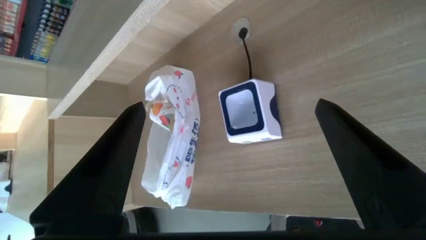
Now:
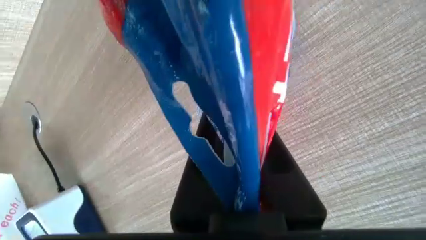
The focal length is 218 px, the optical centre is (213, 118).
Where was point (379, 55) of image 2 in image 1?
out of view
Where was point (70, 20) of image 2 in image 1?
out of view
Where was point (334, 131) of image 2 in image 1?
out of view
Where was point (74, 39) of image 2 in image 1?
out of view
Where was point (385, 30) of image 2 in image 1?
out of view
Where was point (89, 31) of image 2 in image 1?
out of view
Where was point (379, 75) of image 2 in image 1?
out of view
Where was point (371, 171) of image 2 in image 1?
out of view
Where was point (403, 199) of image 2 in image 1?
out of view
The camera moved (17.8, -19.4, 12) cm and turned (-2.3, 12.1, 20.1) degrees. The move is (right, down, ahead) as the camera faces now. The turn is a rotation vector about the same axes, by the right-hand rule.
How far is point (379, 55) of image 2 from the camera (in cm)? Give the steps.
Same point in image 1: out of view, so can't triangulate
Estimated depth ~ 12.6 cm
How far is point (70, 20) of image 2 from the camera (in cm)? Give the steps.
Same point in image 1: out of view, so can't triangulate
Estimated depth ~ 27.8 cm
